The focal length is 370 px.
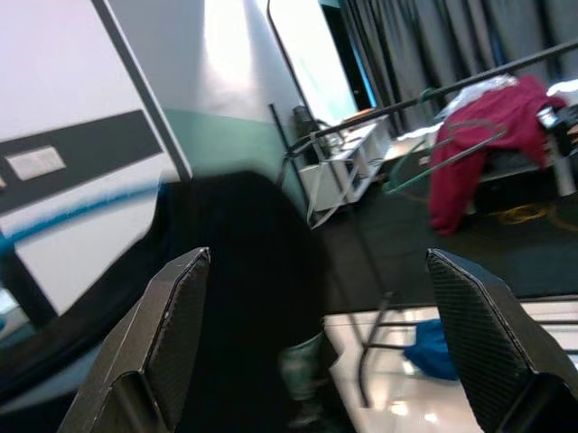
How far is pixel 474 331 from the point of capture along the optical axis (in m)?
0.084

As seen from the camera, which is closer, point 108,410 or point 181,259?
point 108,410

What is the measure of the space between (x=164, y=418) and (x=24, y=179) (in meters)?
1.320

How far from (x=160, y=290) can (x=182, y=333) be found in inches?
0.43

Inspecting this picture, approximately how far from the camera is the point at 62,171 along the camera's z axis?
1209 millimetres

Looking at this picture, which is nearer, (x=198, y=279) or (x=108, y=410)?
(x=108, y=410)

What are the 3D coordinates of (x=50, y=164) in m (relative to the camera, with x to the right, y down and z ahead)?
(-0.779, -0.139, 1.181)

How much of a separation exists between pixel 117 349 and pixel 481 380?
0.078 m

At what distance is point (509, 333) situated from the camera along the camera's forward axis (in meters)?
0.074

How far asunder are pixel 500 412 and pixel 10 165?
136.9 cm

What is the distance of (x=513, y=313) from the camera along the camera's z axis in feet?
0.260

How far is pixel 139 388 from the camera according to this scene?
0.068 m

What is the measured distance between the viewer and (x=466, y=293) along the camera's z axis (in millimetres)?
89

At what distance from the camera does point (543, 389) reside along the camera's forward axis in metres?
0.067

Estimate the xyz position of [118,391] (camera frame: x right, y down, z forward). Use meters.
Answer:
(-0.031, 0.034, 0.066)

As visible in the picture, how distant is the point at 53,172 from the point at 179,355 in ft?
4.403

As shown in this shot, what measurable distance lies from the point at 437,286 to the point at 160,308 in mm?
76

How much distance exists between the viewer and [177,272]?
0.090m

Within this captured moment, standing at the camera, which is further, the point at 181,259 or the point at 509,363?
the point at 181,259

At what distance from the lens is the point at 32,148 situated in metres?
1.152

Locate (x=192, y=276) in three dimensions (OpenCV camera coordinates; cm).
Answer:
(-2.4, 1.7, 9.2)
